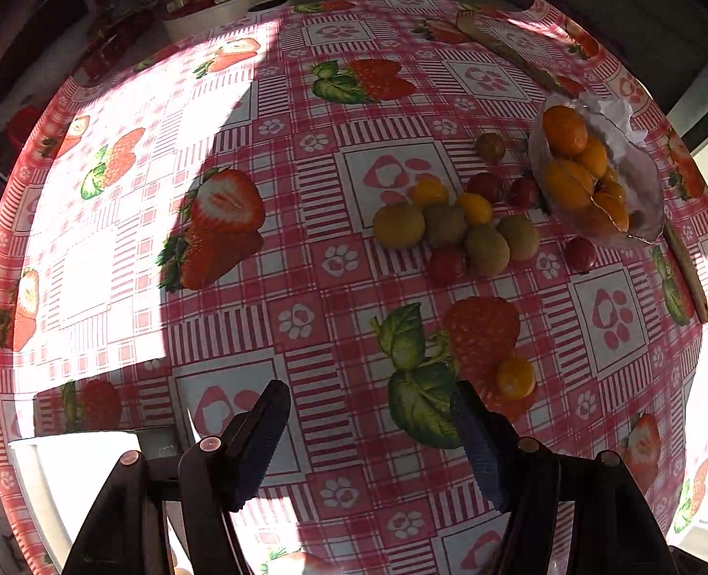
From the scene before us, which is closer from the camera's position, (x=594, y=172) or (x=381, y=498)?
(x=381, y=498)

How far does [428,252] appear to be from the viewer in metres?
0.164

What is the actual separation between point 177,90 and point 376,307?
0.310 metres

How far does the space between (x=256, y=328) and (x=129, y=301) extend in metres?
0.100

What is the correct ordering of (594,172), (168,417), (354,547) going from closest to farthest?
(354,547) < (168,417) < (594,172)

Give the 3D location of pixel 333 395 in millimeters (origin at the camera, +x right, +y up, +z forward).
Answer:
(-10, -54, 142)

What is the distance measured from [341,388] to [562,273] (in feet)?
0.505

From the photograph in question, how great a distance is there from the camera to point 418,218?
0.146 meters

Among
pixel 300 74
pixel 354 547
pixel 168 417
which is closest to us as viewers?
pixel 354 547

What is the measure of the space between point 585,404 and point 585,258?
92 millimetres

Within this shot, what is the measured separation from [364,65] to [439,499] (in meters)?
0.335

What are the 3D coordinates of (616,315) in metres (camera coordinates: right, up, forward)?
(0.184, -0.016, 0.150)

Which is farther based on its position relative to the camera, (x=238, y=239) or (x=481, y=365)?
(x=238, y=239)

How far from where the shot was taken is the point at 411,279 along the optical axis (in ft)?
0.523

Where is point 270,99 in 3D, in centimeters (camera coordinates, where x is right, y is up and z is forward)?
(-7.2, 15.8, 20.9)

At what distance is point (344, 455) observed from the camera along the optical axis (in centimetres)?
13.3

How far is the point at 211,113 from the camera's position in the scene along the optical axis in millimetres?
207

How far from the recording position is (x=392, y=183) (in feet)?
0.585

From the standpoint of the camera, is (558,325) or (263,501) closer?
(263,501)

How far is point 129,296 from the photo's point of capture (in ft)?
0.525

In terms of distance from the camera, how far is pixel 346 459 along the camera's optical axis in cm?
13.2

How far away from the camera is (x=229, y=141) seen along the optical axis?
0.635 feet

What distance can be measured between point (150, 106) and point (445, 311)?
35.1cm
